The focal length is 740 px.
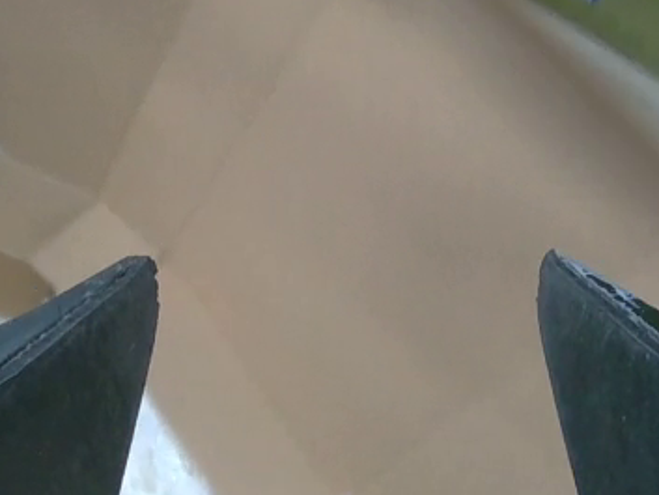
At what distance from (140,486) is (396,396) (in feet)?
0.53

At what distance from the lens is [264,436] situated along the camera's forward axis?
1.443ft

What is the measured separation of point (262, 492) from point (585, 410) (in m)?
0.34

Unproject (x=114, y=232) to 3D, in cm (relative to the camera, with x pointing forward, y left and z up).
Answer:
(48.6, 14.0, 1.0)

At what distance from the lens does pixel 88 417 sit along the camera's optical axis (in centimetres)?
11.3

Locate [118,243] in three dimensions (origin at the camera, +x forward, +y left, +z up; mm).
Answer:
(483, 137, 3)

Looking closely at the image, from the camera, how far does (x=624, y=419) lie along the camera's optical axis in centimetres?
10.2

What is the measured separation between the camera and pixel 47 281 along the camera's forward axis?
19.17 inches

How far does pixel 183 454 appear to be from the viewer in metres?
0.45

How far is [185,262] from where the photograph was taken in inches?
18.50

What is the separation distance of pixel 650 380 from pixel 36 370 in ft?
0.25

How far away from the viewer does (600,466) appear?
113 mm

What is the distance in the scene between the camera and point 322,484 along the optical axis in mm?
427

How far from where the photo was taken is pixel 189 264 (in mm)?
469

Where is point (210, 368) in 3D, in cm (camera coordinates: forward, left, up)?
(45.6, 7.2, -7.3)

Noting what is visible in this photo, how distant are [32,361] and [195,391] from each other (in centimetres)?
37.1

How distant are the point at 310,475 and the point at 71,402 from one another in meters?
0.34
